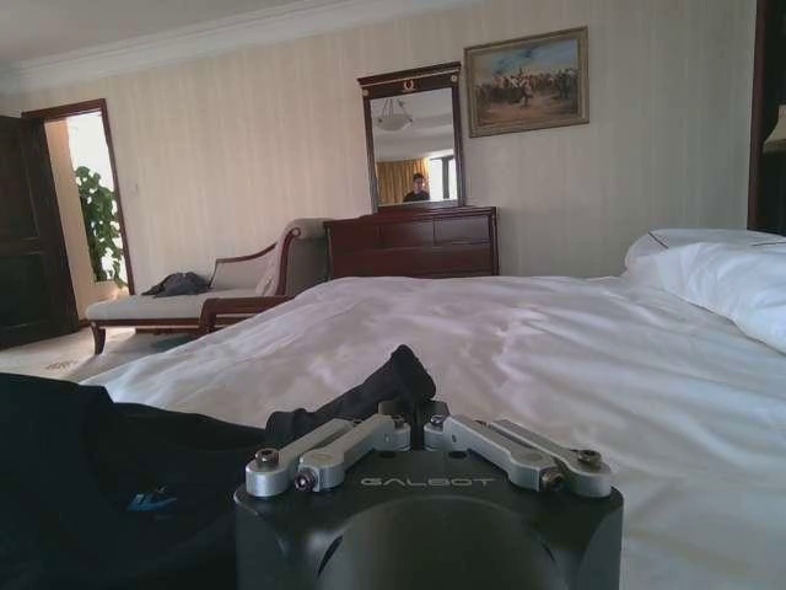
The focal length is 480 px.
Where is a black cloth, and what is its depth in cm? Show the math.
Location: (181, 283)
Opposite edges: (152, 286), (208, 281)
Size in pixels = sqrt((208 - 152)^2 + (286 - 281)^2) = 56 px
True size: about 44.1 cm
Distance = focal length * true size / size in pixels = 480 * 44.1 / 56 = 378.0 cm
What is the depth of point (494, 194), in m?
3.460
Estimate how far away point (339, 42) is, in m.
3.556
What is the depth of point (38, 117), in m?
4.313
